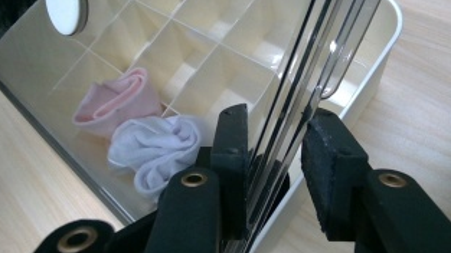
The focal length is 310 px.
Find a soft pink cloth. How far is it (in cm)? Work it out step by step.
Pixel: (120, 101)
Opposite edges: (74, 123), (151, 87)
Size in pixels = sqrt((151 - 74)^2 + (123 - 87)^2) = 85 px
Physical size ≈ 6.0 cm
Depth = focal length * physical size / size in pixels = 310 * 6.0 / 85 = 21.9 cm
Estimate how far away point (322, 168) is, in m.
0.084
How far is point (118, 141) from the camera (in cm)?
21.7
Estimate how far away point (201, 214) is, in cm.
6.1
